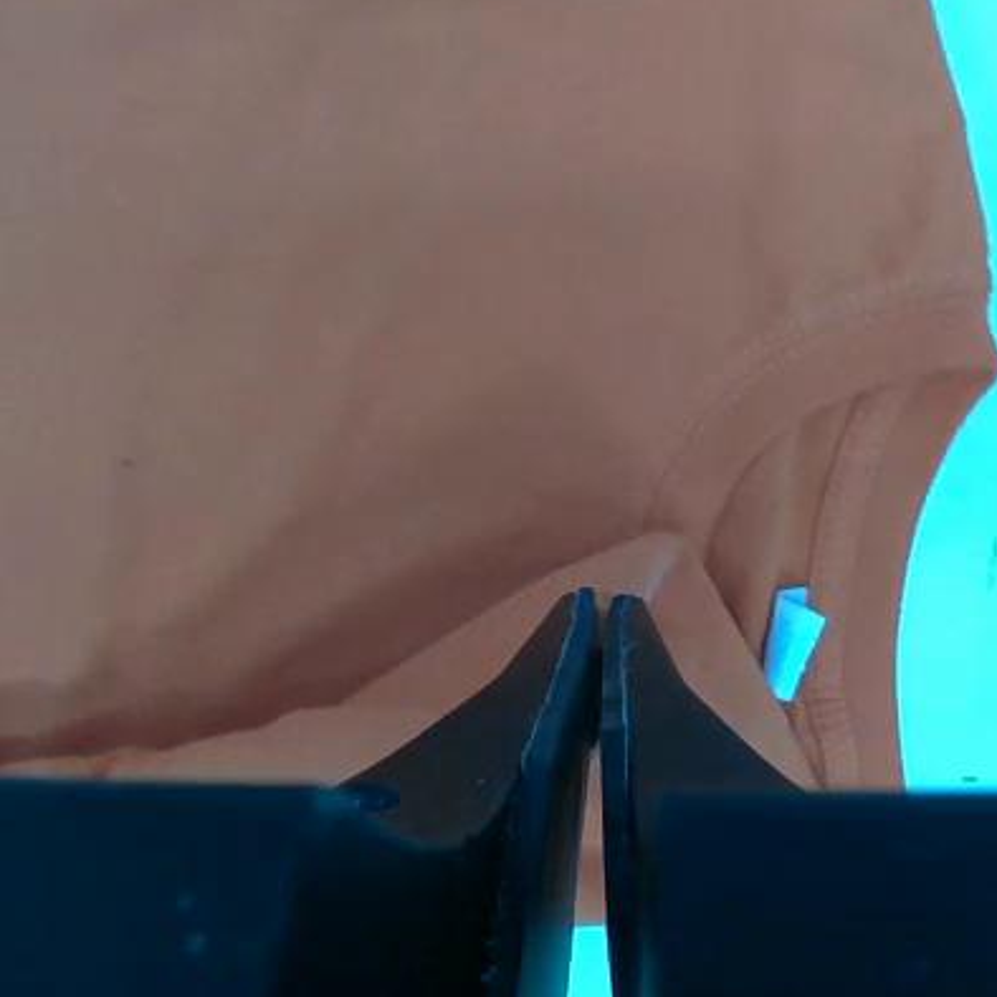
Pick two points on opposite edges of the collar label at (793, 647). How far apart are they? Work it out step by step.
True size ≈ 3.4 cm
Edge pixels: (783, 702), (806, 588)
Size in pixels = √((806 − 783)² + (702 − 588)²) = 116 px
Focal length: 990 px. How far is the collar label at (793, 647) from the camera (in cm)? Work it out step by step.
Depth = focal length × true size / size in pixels = 990 × 3.4 / 116 = 29.0 cm
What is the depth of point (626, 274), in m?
0.262
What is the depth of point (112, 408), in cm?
26.6
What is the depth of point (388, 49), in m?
0.245
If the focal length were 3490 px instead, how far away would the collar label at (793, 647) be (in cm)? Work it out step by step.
Depth = focal length × true size / size in pixels = 3490 × 3.4 / 116 = 102.3 cm
